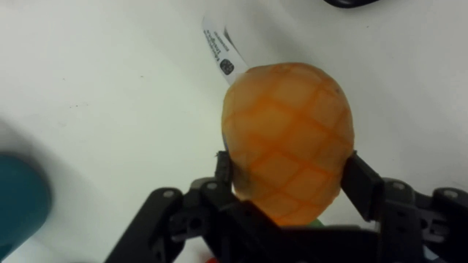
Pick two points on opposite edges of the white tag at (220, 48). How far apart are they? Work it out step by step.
Physical span ≈ 2.0 cm
Endpoints: (213, 54), (230, 42)
Span in pixels = sqrt((230 - 213)^2 + (54 - 42)^2) = 21 px
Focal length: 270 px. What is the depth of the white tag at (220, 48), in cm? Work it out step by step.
Distance = focal length * physical span / span in pixels = 270 * 2.0 / 21 = 25.7 cm
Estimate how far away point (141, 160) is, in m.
0.30
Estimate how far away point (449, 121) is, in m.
0.28
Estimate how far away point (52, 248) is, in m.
0.33
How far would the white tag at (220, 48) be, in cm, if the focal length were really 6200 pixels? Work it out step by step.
Distance = focal length * physical span / span in pixels = 6200 * 2.0 / 21 = 590.5 cm
